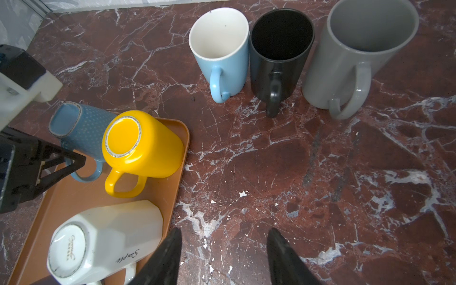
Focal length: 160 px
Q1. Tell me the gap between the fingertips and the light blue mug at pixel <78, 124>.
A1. 9.4 in

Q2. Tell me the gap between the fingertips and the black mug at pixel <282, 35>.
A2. 10.5 in

